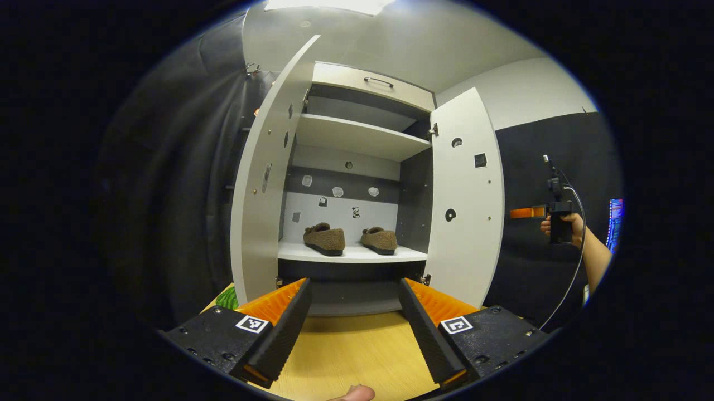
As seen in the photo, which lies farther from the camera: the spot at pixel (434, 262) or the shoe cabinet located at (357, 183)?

shoe cabinet located at (357, 183)

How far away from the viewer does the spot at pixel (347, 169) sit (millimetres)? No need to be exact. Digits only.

728

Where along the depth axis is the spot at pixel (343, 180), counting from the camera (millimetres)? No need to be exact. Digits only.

717

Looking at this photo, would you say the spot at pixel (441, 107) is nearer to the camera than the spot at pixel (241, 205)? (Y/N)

N.

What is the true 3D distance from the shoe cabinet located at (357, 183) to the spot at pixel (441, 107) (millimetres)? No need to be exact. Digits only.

487

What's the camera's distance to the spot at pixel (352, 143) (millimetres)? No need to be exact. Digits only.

643

